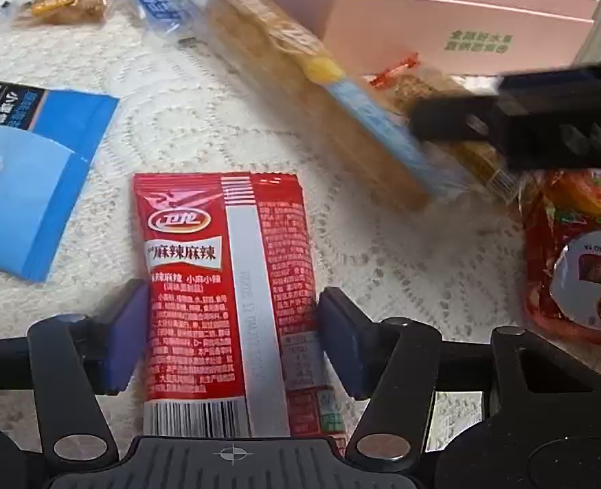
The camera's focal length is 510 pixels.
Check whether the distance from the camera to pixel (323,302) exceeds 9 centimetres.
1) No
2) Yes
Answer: 2
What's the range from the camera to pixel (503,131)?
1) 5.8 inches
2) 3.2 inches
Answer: 1
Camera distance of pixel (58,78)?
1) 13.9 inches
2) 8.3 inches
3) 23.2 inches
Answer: 2
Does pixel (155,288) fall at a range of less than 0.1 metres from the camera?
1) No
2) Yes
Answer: 1
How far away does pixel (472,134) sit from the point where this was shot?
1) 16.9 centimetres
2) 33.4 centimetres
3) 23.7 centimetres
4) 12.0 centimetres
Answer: 1
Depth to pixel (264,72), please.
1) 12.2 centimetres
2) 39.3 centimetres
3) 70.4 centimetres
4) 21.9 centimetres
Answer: 4
